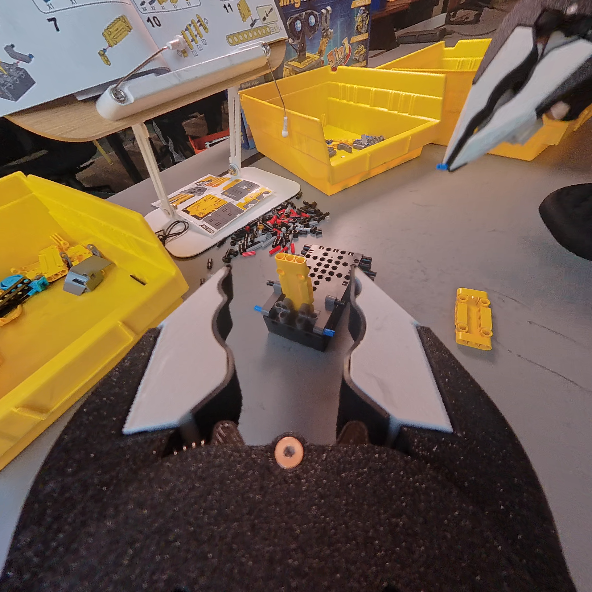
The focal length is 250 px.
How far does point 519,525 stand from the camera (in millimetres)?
46

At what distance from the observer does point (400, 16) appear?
2.858 metres

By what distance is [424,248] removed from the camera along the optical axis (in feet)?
0.908

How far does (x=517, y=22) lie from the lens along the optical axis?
20.0cm

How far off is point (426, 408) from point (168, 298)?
0.228 m

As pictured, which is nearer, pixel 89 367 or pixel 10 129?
pixel 89 367

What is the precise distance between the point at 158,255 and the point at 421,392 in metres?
0.230

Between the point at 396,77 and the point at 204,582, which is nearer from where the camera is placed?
the point at 204,582

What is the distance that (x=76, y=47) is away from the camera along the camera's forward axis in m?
0.187

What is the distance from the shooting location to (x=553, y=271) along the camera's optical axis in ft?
0.763

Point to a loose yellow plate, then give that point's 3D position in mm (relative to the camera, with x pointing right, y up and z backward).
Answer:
[473, 317], at (151, -18, -211)

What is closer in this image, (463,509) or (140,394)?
(463,509)

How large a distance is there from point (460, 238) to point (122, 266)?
0.405 m

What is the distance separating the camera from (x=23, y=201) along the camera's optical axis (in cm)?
32.5

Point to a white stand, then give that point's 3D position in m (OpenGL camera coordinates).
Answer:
(247, 219), at (-0.070, 0.110, -0.358)

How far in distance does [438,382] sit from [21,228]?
19.49 inches

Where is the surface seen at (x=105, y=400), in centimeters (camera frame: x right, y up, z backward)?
(-5.1, -2.8, -6.6)

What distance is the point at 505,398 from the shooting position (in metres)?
0.170

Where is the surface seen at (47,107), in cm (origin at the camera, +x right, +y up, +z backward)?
(-19.0, 14.4, -19.0)

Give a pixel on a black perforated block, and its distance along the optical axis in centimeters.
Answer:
[323, 281], 23.1 centimeters
